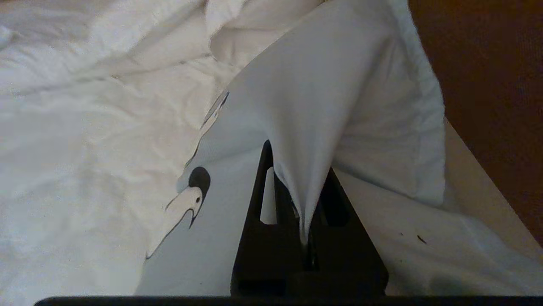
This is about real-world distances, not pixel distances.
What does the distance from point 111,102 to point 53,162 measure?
220 millimetres

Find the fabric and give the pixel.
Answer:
[313, 106]

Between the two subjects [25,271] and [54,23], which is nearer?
[25,271]

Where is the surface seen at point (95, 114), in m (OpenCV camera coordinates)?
(-0.490, -0.111, 0.752)

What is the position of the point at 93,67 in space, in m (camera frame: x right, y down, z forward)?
(-0.554, -0.271, 0.841)

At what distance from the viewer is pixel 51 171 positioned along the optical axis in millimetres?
634

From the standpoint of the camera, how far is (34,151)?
2.274ft

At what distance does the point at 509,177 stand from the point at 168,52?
83.3 centimetres

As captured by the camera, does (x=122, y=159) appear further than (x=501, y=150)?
Yes

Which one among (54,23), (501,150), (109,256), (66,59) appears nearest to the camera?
(501,150)

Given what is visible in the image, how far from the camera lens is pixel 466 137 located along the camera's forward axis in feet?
1.167

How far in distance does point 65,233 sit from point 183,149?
26.6 centimetres

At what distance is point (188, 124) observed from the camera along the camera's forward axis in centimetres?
65.8

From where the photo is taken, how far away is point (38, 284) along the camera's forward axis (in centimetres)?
44.9

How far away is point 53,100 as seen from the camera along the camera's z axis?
2.768 ft

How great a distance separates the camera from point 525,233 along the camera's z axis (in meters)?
0.291

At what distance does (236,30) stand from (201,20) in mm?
155

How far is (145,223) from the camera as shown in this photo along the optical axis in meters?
0.494
